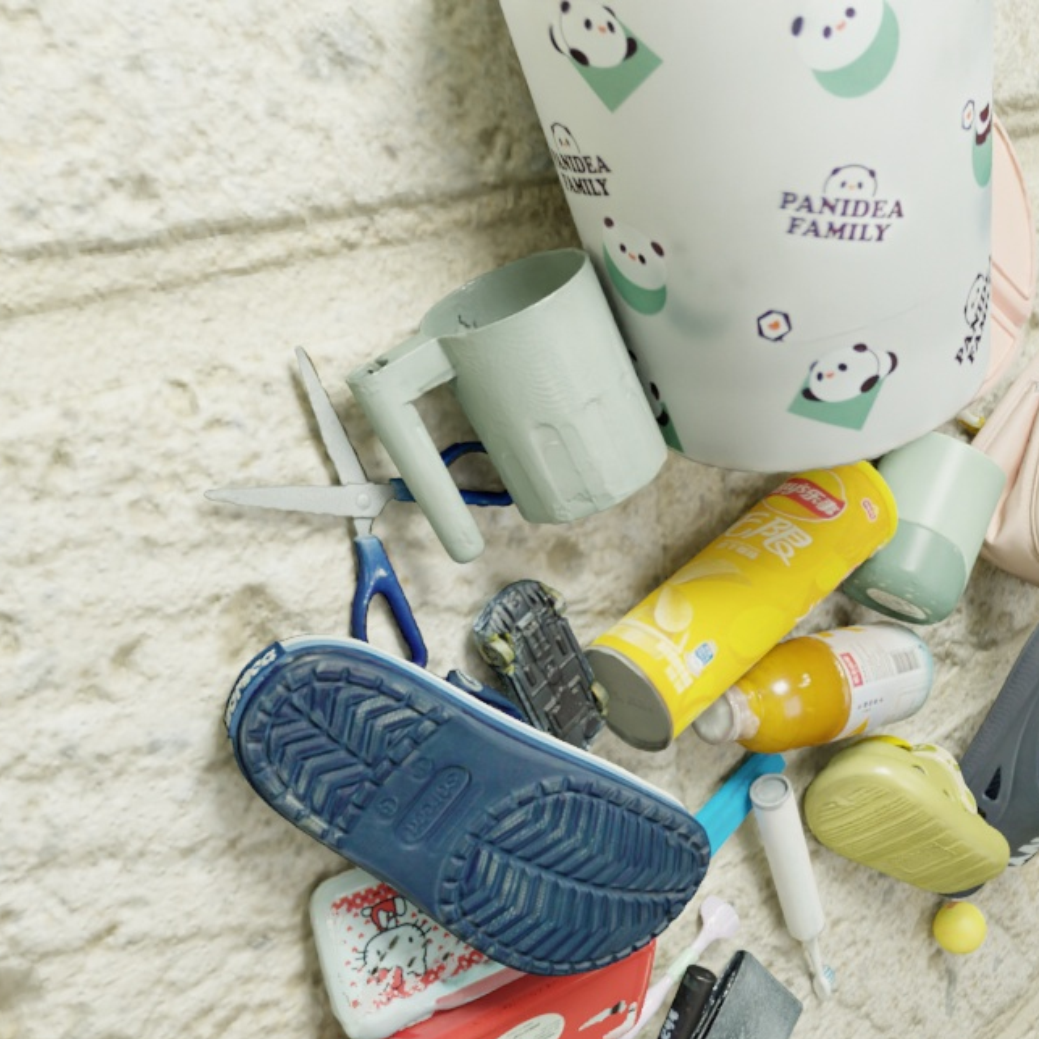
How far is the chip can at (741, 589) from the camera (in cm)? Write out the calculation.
Opposite edges: (605, 720), (876, 468)
Real size across the view ≈ 21.0 cm
Apparent size = √((876 − 605)² + (720 − 468)²) = 370 px
Focal length ≈ 1480 px
Distance = focal length × real size / apparent size = 1480 × 21.0 / 370 = 84.0 cm
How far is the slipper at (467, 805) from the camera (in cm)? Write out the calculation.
Opposite edges: (231, 688), (673, 921)
Real size across the view ≈ 23.7 cm
Apparent size = √((673 − 231)² + (921 − 688)²) = 500 px
Distance = focal length × real size / apparent size = 1480 × 23.7 / 500 = 70.2 cm
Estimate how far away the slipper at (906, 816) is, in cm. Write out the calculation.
Opposite edges: (811, 781), (1009, 862)
Real size across the view ≈ 14.7 cm
Apparent size = √((1009 − 811)² + (862 − 781)²) = 214 px
Distance = focal length × real size / apparent size = 1480 × 14.7 / 214 = 101.7 cm
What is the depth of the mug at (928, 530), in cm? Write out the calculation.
Opposite edges: (956, 436), (887, 616)
Real size across the view ≈ 12.6 cm
Apparent size = √((956 − 887)² + (616 − 436)²) = 193 px
Distance = focal length × real size / apparent size = 1480 × 12.6 / 193 = 96.6 cm
